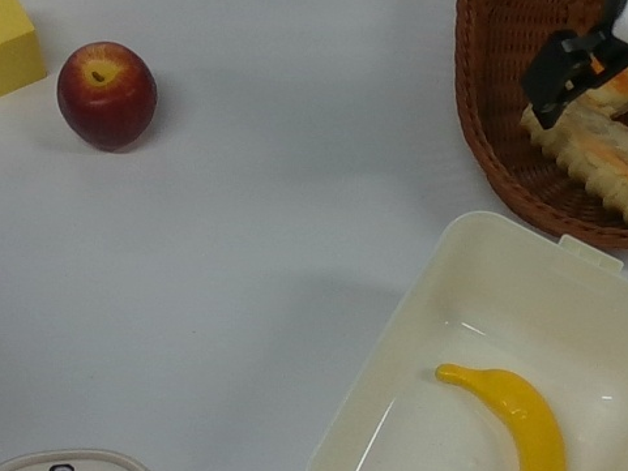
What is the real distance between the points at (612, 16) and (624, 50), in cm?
3.6
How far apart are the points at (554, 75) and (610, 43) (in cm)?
4.1
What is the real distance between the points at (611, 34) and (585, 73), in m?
0.046
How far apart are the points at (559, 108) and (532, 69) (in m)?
0.047
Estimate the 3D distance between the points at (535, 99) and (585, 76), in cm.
3.7
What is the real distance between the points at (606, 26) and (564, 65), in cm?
3.7
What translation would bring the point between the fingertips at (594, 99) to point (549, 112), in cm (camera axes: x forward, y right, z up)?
-3.0, -4.2, -1.4
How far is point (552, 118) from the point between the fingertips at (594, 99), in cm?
5.4
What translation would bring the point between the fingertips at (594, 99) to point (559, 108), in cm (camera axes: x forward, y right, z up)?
-4.2, -3.7, -1.3
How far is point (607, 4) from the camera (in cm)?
75.8
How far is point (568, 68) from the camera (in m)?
0.772
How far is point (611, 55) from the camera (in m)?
0.783
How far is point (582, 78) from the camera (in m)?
0.807
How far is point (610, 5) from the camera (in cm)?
75.7
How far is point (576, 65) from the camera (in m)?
0.771
